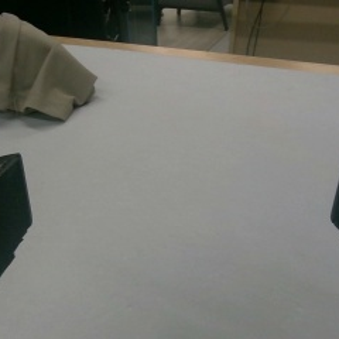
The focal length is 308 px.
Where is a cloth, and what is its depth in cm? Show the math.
Location: (17, 68)
Edge pixels: (19, 112), (27, 23)
Size in the image = √((27 − 19)² + (112 − 23)²) = 89 px
True size ≈ 9.0 cm
Distance from the camera = focal length × true size ÷ size in the image = 308 × 9.0 ÷ 89 = 31.1 cm
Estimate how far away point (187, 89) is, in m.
0.362
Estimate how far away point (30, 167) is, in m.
0.250
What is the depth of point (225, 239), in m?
0.182
